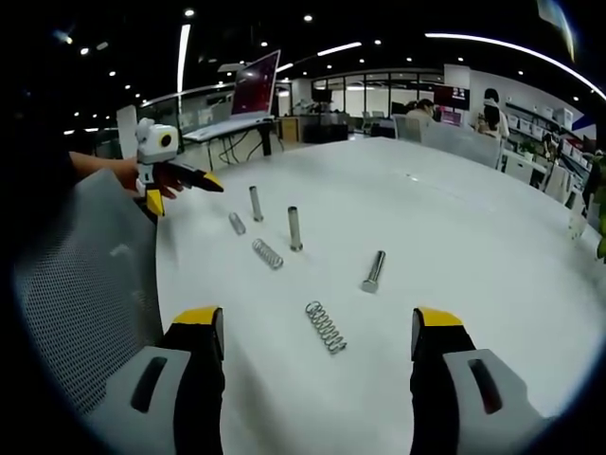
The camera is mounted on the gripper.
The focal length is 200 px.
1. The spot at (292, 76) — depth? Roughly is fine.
~485cm.
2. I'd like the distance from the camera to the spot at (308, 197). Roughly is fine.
~40cm.
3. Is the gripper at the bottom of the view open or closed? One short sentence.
The gripper is open.
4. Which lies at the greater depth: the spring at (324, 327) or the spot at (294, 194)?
The spot at (294, 194).
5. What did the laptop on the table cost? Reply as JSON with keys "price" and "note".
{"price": null, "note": "Can't tell the laptop's price from a photo."}
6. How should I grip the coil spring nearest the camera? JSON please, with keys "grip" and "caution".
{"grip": "Close the fingers gently across the coil's sides, near the middle of its length.", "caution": "Use light force so the coils don't deform or the spring doesn't roll or slip away."}
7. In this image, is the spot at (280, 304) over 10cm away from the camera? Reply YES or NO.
YES.
